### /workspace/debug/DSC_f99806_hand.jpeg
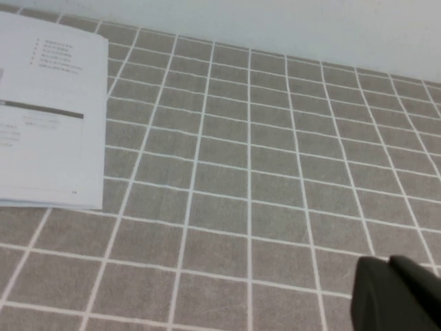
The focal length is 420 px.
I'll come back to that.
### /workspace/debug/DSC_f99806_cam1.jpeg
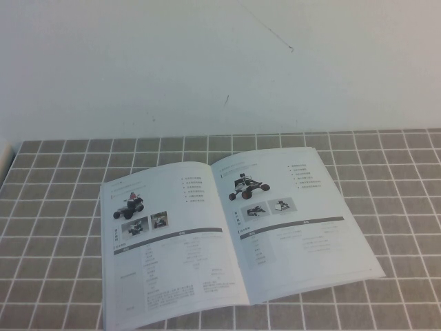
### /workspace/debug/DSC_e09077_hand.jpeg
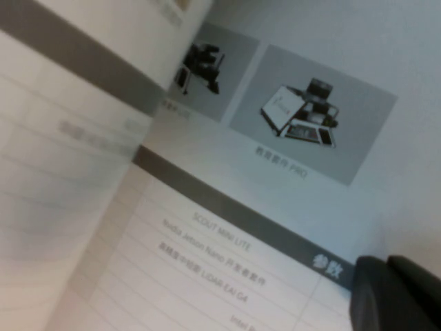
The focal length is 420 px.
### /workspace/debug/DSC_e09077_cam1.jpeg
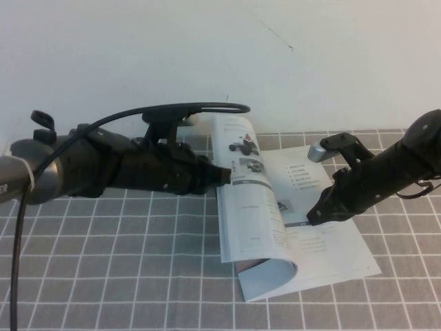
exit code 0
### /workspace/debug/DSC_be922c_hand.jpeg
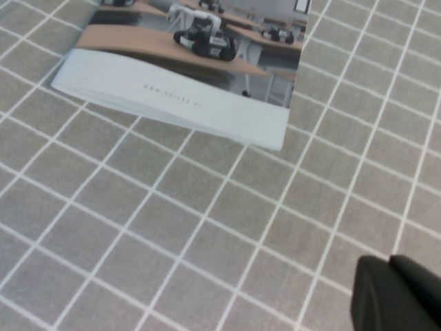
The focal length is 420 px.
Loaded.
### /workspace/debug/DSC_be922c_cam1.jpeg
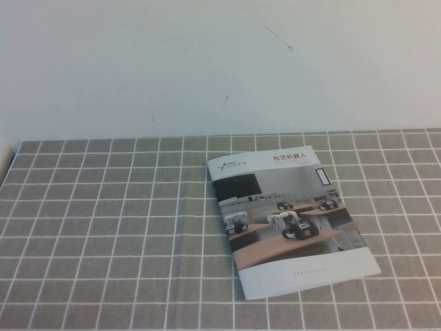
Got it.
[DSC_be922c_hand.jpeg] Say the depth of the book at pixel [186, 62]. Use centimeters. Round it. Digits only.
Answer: 39
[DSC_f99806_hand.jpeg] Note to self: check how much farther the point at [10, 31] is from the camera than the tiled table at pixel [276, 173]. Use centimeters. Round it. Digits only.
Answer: 8
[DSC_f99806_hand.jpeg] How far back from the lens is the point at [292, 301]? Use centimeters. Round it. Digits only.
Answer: 28
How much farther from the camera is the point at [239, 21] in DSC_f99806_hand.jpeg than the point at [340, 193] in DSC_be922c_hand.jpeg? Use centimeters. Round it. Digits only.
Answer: 18
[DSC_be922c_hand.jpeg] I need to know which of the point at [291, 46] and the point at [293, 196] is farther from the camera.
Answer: point at [291, 46]
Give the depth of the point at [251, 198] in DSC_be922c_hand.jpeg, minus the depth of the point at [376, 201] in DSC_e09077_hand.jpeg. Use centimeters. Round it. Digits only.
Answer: 22
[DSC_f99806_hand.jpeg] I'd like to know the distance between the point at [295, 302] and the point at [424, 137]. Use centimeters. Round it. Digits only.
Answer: 30
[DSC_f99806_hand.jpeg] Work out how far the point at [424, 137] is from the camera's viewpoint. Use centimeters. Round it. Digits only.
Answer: 48
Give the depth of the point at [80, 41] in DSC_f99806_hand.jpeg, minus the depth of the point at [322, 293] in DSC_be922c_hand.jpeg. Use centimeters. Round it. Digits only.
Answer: 17
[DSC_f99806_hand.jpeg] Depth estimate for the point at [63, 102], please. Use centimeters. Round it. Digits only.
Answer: 39
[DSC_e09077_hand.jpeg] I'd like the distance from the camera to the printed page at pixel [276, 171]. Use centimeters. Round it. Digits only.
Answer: 13
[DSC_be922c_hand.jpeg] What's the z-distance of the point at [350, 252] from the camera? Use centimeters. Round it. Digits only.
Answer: 33
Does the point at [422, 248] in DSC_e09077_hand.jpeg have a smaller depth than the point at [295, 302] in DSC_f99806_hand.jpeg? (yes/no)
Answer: yes
